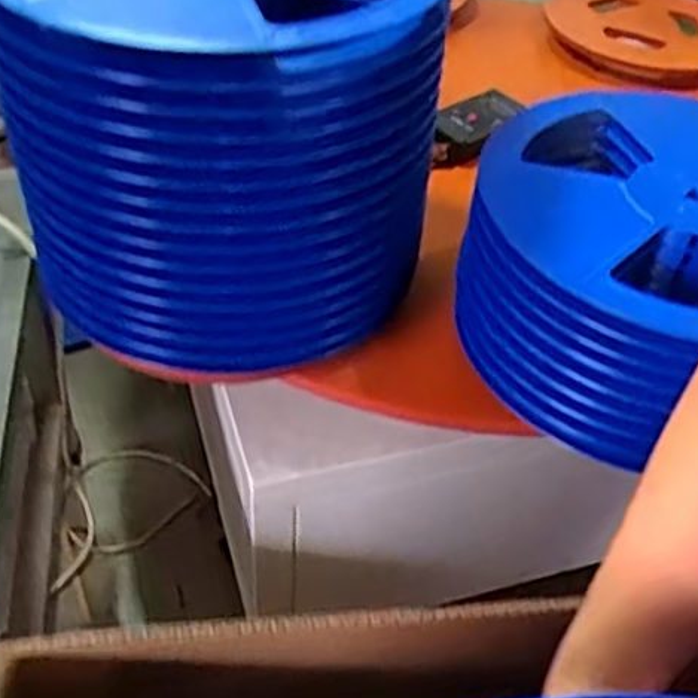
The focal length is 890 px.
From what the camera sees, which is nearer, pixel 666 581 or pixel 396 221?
pixel 666 581

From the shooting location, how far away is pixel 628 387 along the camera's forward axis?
0.597m

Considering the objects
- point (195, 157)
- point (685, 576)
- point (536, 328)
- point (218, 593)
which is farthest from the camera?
point (218, 593)

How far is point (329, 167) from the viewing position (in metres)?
0.581

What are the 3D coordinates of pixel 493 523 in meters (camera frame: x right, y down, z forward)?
(0.150, 0.181, 0.910)

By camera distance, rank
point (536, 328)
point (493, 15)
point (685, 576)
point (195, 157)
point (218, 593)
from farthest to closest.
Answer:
point (493, 15), point (218, 593), point (536, 328), point (195, 157), point (685, 576)

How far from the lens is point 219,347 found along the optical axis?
66.3 centimetres

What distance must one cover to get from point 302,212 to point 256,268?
53mm

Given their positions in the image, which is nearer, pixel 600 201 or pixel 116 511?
pixel 600 201

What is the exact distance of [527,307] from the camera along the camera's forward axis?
0.614 metres

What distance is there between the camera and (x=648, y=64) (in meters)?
1.107

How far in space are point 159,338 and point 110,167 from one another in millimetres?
148

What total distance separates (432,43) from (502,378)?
0.798 feet

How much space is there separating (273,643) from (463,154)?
0.661 m

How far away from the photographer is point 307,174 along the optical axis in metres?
0.576

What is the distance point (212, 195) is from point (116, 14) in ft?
0.383

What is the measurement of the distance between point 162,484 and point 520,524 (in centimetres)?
55.0

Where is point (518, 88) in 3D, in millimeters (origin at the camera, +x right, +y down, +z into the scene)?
(264, -405, 1372)

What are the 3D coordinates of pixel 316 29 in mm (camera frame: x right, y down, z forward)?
(-19, -191, 533)

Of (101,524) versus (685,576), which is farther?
(101,524)

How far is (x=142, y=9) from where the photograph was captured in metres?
0.523

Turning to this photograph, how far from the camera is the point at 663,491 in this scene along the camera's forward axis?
39.3cm

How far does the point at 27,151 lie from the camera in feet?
2.005
